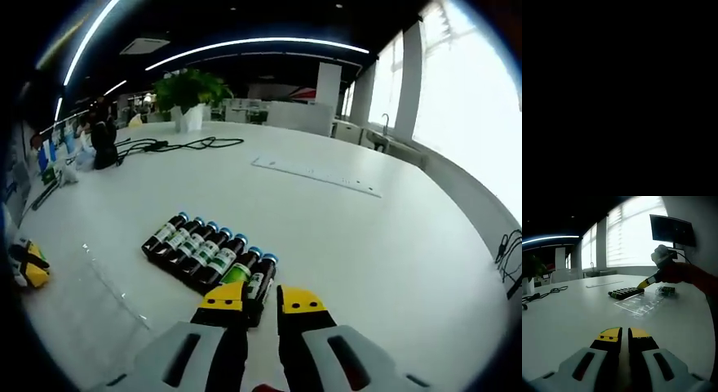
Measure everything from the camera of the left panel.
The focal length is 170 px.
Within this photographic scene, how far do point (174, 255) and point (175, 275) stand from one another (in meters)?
0.020

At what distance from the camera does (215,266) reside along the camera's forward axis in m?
0.136

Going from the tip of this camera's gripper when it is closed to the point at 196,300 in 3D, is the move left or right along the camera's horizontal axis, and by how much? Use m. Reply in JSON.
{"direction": "left", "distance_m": 0.072}

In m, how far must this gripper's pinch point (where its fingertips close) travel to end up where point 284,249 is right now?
0.055

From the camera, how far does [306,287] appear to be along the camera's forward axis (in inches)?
5.67

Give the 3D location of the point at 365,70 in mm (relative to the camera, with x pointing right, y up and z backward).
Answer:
(3008, 4011, -3513)

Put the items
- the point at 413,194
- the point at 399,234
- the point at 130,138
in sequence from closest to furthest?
the point at 399,234 → the point at 413,194 → the point at 130,138

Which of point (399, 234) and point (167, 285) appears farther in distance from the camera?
point (399, 234)

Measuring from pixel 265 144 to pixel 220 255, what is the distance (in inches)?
18.54

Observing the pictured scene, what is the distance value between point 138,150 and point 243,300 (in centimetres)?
61.5

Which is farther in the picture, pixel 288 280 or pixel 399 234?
pixel 399 234

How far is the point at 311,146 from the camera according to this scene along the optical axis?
590mm

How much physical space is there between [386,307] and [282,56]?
20.311ft

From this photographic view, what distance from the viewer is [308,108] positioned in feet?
3.660

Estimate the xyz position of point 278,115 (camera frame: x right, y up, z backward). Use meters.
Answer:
(0.073, 0.648, -1.180)

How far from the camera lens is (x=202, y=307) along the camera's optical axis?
0.072 meters

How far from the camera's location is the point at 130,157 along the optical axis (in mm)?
403

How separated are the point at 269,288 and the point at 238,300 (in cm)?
6.2

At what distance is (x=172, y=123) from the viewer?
3.324 feet

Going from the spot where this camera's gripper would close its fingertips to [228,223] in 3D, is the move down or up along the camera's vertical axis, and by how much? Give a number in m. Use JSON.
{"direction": "up", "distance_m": 0.027}

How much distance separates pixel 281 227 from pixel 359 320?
5.62 inches

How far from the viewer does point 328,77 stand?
4.112 metres

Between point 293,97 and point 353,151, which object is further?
point 293,97

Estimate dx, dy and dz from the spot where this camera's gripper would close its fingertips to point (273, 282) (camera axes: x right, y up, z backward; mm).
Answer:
(-6, -20, -18)

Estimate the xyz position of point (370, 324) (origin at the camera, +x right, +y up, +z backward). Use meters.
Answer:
(0.092, -0.111, -0.105)

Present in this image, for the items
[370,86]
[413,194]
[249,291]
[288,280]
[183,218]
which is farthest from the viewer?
[370,86]

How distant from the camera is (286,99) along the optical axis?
16.600 ft
